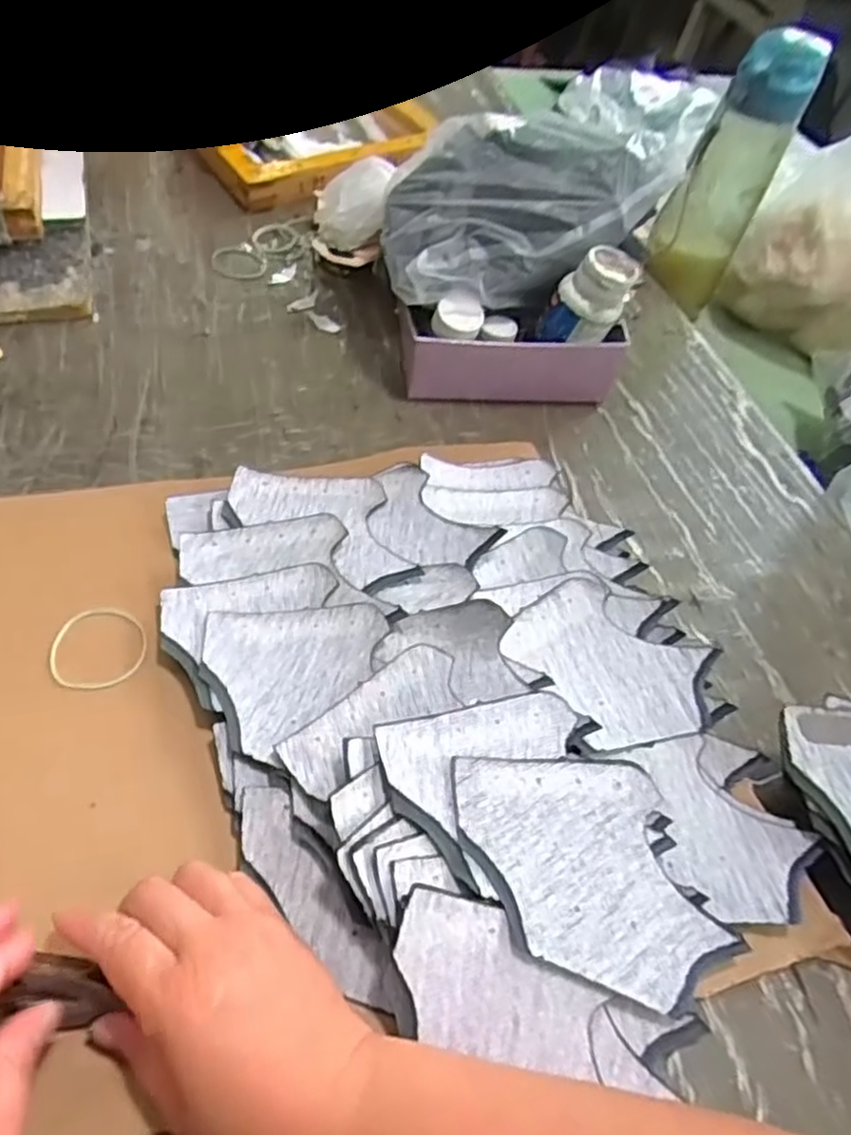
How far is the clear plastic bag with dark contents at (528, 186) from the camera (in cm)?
55.9
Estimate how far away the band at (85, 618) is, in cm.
43.4
